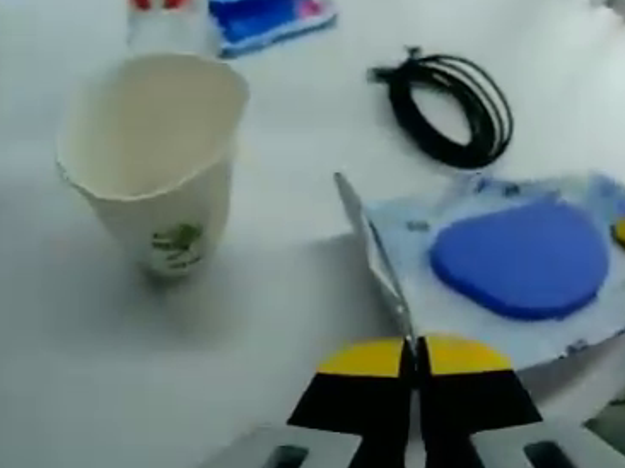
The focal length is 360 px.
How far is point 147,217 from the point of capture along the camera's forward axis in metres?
0.107

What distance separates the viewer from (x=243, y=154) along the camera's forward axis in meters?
0.212

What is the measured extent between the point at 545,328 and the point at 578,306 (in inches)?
0.92

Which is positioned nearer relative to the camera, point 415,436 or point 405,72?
point 415,436

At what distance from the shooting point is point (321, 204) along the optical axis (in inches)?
8.11

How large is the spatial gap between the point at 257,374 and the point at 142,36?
19.3 centimetres

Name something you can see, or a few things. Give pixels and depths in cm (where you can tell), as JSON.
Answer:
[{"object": "paper cup", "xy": [157, 164], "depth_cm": 16.7}, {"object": "blue disc", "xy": [521, 258]}, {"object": "white table", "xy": [28, 342]}]

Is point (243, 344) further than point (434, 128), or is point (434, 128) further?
point (434, 128)

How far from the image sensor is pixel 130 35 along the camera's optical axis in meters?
0.181

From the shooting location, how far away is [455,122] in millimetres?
265

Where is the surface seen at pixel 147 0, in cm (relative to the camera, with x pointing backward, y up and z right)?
(-15.6, 12.0, -10.1)

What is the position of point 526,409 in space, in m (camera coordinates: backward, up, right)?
(-0.062, -0.040, 0.043)

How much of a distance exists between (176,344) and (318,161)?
134 millimetres

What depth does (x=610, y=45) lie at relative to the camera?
593 millimetres

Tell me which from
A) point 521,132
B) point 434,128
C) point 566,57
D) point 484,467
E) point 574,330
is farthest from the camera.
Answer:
point 566,57

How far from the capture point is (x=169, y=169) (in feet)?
0.563

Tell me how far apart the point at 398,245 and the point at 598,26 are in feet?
3.542

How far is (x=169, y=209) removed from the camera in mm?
108
